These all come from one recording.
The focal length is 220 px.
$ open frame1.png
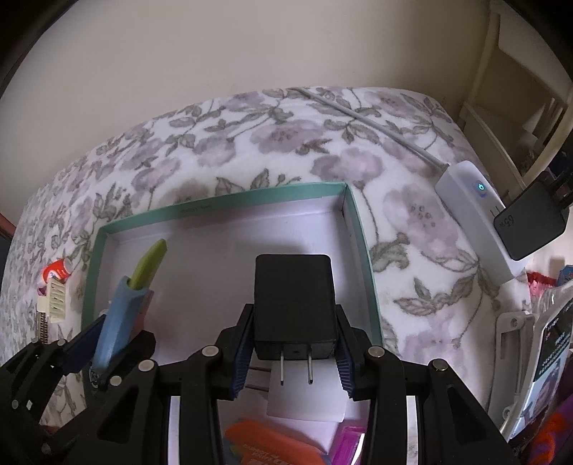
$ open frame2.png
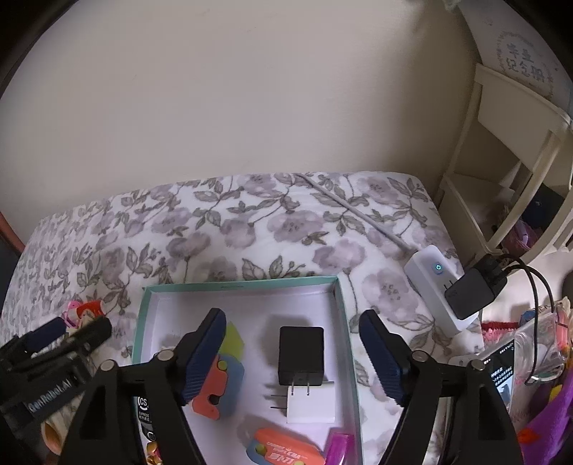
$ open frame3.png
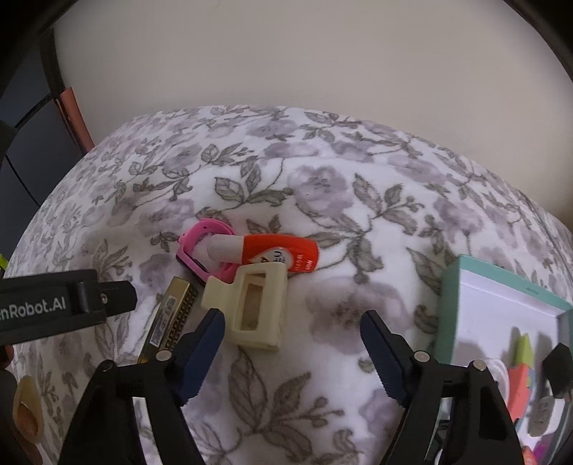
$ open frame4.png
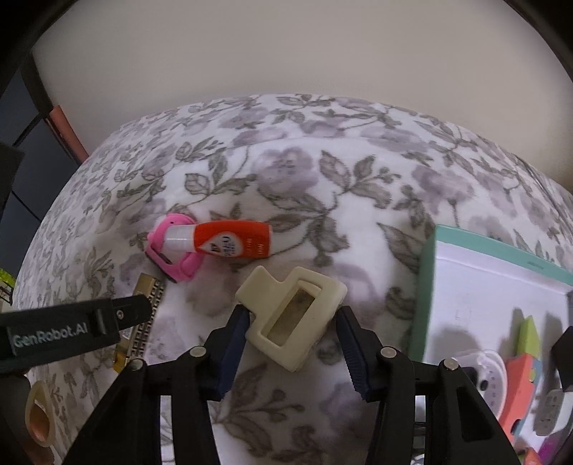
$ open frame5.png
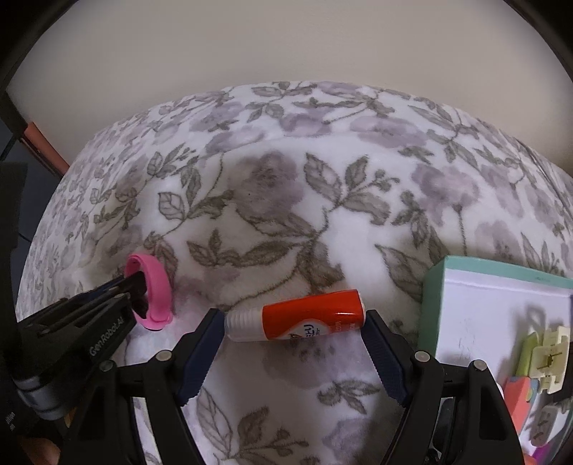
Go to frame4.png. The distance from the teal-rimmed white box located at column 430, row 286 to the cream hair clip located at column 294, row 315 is 0.076m.
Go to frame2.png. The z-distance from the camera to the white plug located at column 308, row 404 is 0.158m.
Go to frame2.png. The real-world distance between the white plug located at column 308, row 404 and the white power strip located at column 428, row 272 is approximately 0.197m.
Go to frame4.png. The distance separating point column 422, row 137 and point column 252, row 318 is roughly 0.267m.
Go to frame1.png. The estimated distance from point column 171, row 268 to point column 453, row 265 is 0.232m.
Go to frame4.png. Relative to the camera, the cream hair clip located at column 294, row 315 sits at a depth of 0.112m.
